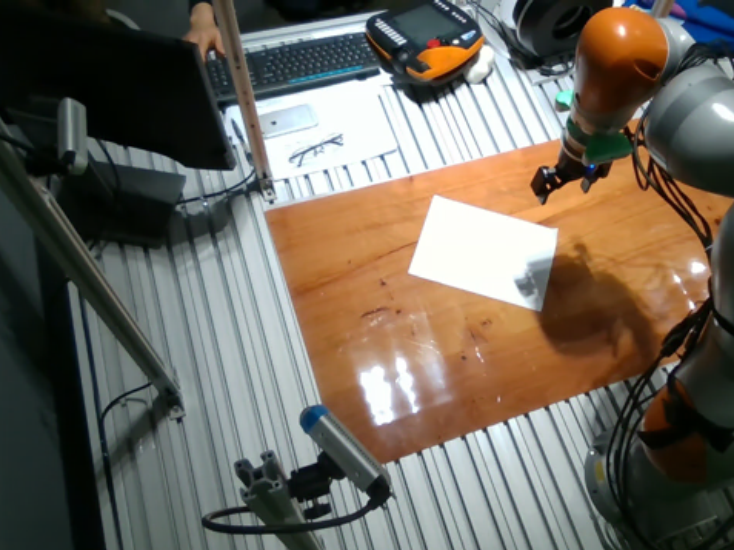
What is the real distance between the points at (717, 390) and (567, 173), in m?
0.507
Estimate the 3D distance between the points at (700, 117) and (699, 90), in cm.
4.1
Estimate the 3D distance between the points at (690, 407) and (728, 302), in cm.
19.7
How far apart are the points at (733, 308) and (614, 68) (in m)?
0.379
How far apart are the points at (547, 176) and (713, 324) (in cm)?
45.9
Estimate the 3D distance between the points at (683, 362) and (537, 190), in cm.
45.2
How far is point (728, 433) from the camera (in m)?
0.911
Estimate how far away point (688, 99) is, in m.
0.851
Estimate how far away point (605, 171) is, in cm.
129.0
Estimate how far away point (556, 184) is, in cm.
126.9
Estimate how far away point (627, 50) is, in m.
0.947
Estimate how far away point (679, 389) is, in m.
0.940
